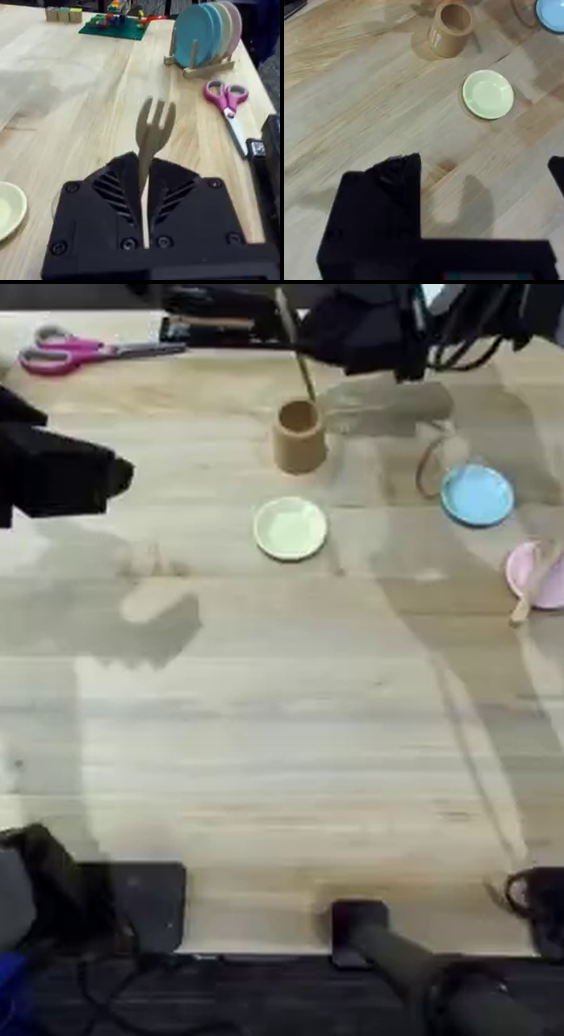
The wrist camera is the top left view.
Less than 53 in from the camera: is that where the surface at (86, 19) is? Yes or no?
yes
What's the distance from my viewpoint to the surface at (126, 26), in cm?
Its depth is about 74.3 cm.
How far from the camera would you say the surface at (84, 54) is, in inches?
The depth is 24.0 in.
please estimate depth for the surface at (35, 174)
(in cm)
It's 33.4 cm away.
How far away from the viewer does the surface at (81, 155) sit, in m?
0.363 m, roughly.
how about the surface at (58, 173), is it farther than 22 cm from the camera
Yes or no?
yes
